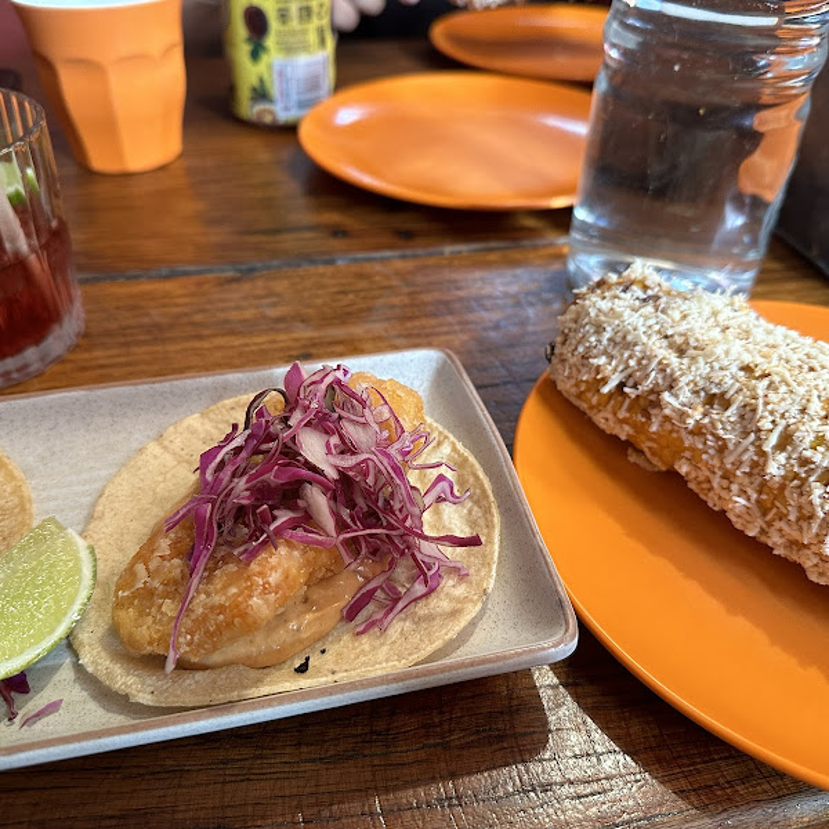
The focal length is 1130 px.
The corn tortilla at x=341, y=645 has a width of 13.5 cm.
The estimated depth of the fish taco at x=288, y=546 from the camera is 37.7 cm.
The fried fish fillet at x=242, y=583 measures 5.5 cm across.
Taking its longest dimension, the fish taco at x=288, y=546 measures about 15.2 cm.
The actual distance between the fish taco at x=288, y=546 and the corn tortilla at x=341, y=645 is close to 3.8 cm.
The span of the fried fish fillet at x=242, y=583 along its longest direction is 12.1 cm.
